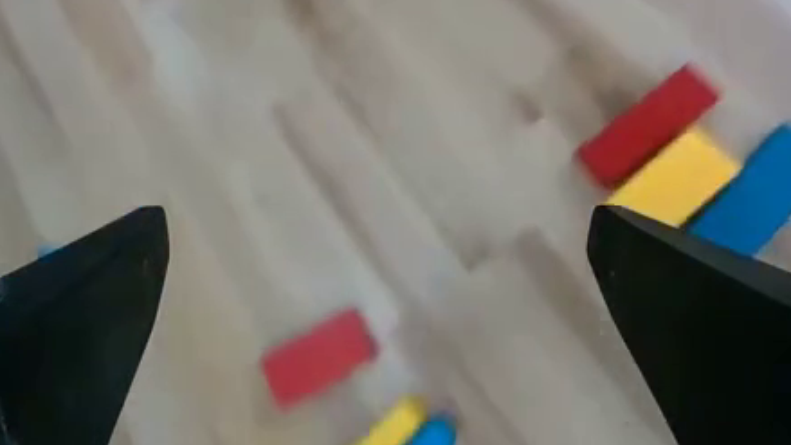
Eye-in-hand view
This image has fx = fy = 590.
If the photo were rotated 360 degrees, which side would the yellow block at pixel <690, 170> end up on, right or left?
=> Right
After mirroring the image top-to-bottom, on which side of the gripper, left or right, would the yellow block at pixel <690, 170> sit?
=> Right
